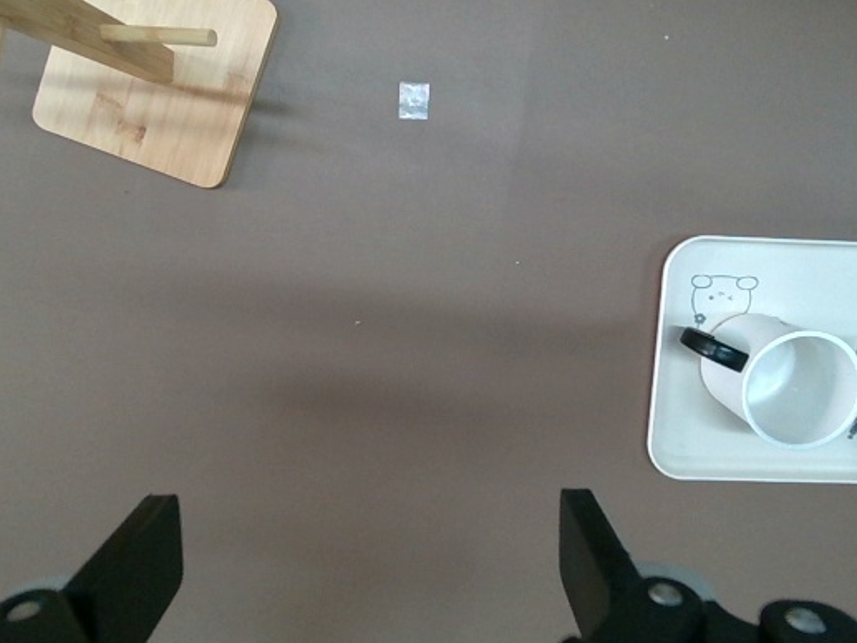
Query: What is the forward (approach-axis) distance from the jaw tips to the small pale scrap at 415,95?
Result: 38.3 cm.
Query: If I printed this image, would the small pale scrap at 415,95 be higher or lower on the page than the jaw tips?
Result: Higher.
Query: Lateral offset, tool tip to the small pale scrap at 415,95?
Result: 1.0 cm to the right.
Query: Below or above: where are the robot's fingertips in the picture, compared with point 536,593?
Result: Above.
